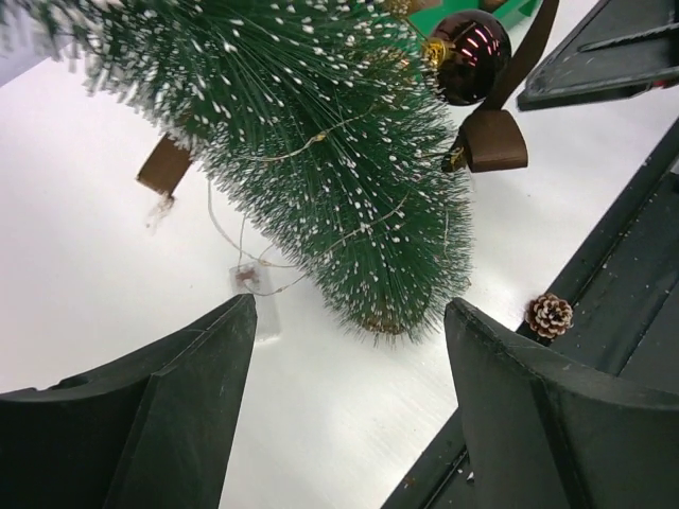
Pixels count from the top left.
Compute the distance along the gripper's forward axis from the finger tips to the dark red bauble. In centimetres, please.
~8.8 cm
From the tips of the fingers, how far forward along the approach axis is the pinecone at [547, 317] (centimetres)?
~12.2 cm
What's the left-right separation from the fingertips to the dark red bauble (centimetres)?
right by 4.7 cm
